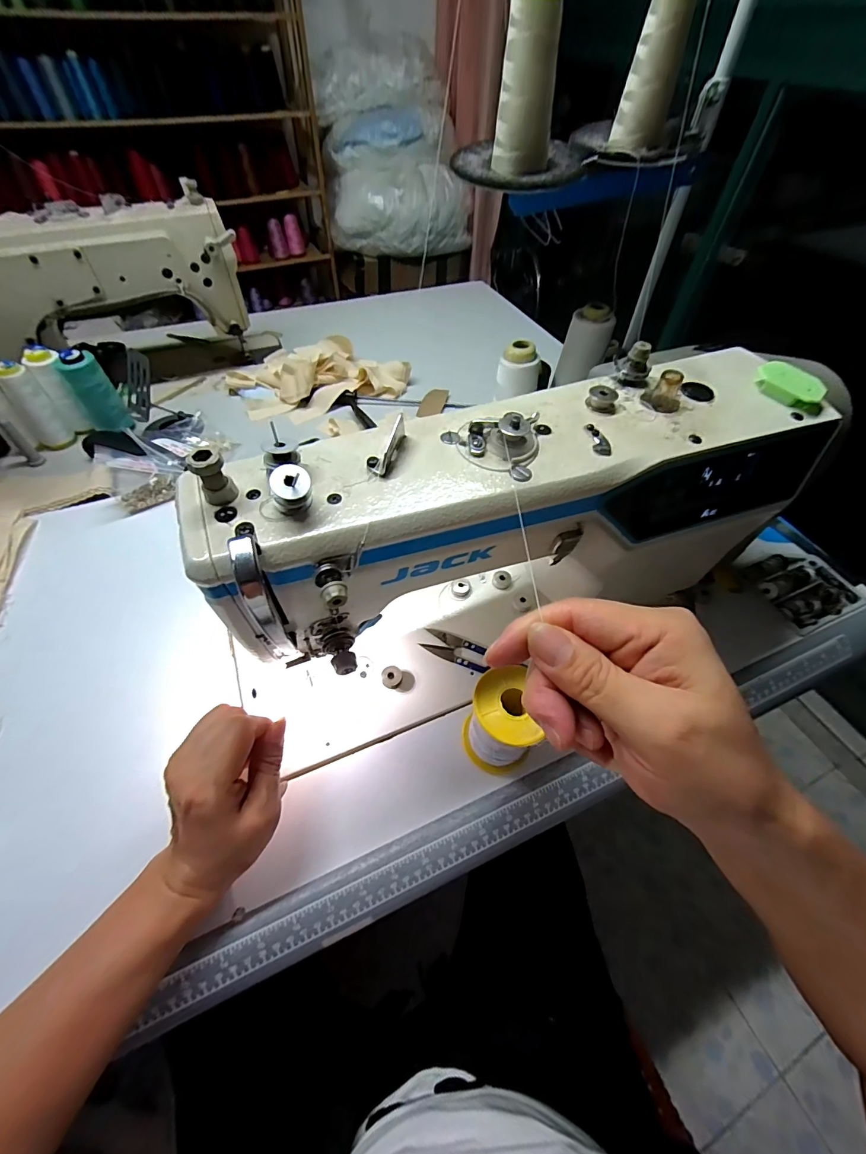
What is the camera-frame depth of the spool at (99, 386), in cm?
59.2
